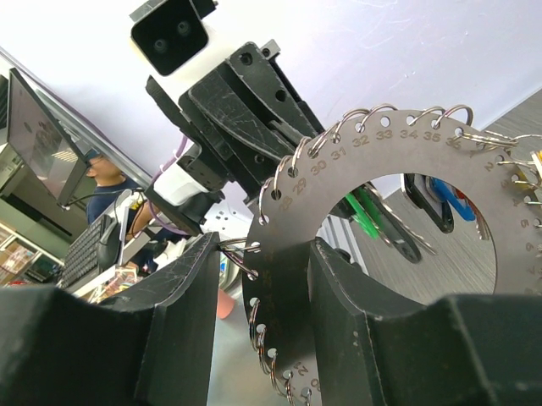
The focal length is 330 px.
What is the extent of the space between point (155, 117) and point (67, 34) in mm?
217

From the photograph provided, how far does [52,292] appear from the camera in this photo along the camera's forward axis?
0.114ft

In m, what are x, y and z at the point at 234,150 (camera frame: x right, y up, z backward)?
(-0.025, 0.034, -0.218)

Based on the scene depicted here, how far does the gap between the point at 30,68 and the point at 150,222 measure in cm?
39.1

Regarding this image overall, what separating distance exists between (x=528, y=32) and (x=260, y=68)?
0.729m

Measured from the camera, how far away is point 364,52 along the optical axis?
2.194ft

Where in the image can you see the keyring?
[338,160]

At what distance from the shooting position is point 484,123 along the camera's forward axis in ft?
2.255

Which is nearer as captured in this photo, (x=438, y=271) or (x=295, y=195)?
(x=295, y=195)

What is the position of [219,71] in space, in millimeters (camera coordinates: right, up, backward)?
(-33, 81, -205)

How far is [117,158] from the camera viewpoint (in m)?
0.754

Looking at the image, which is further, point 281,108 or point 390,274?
point 390,274

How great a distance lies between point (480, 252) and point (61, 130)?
30.45 inches

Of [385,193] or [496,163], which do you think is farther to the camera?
[385,193]

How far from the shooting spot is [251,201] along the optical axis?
241mm

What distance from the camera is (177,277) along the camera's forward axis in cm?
8.9

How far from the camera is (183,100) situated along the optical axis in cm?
21.0

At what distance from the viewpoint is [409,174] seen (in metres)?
0.140
